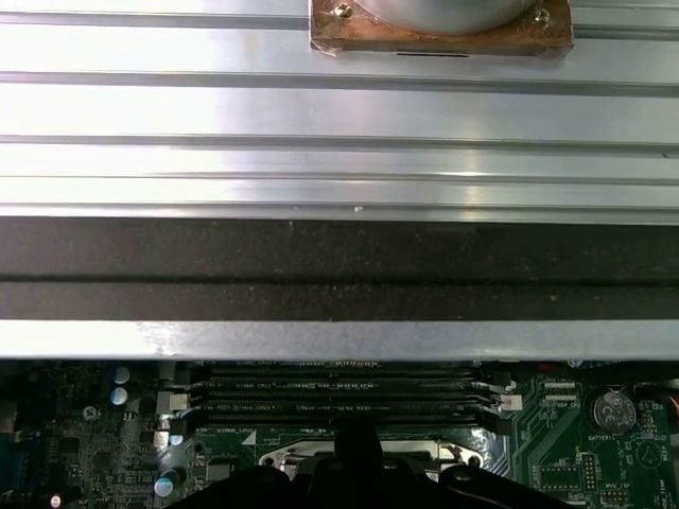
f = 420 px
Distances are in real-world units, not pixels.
straight-line distance the spot at (428,51) to the spot at (32,381) ... 0.27 m
the spot at (518,21) camera depth ... 0.25 m
the spot at (578,176) depth from viewpoint ... 0.25 m
the spot at (56,441) observed depth ... 0.19 m
